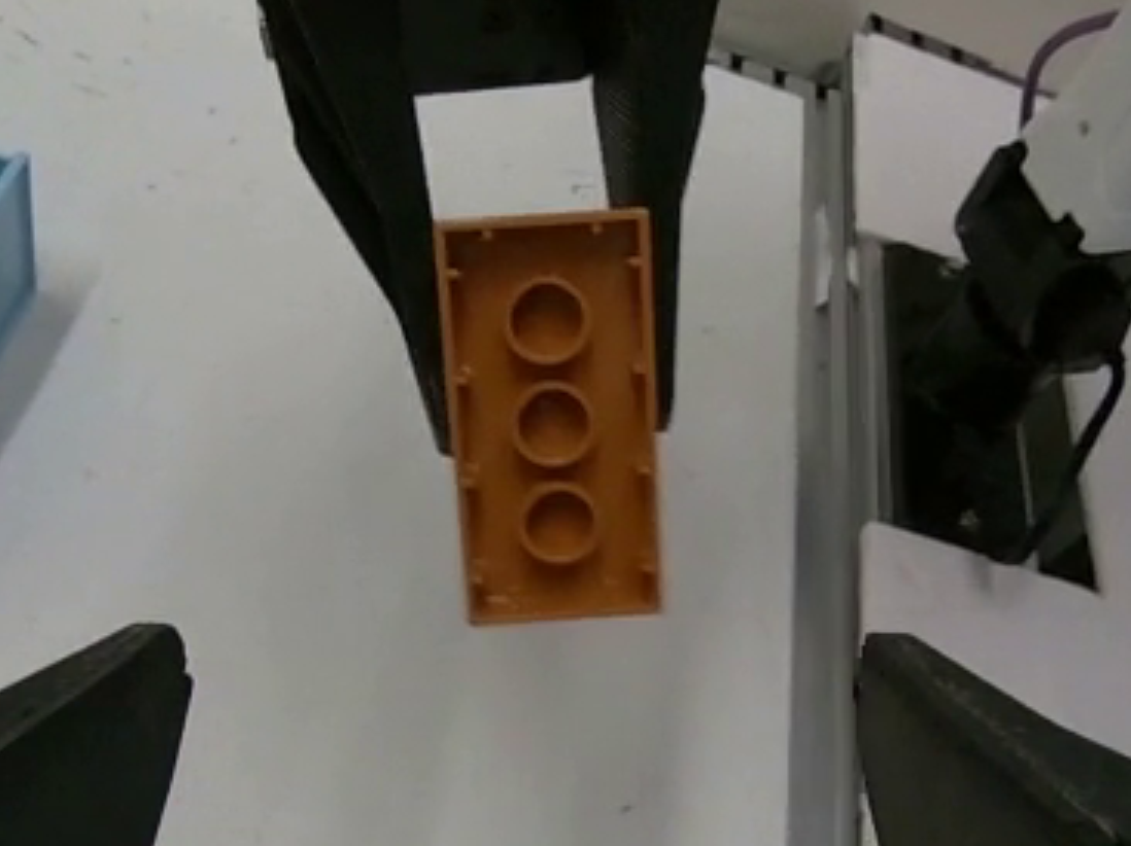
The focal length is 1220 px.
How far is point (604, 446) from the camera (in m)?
0.191
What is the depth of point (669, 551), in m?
0.534
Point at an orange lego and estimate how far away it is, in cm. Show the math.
Position in the image: (542, 294)
Opposite edges: (540, 219), (567, 616)
Size in pixels = √((567 − 540)² + (616 − 219)²) = 398 px
Physical size ≈ 6.3 cm
Depth = focal length × physical size ÷ size in pixels = 1220 × 6.3 ÷ 398 = 19.3 cm
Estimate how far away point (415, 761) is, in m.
0.449
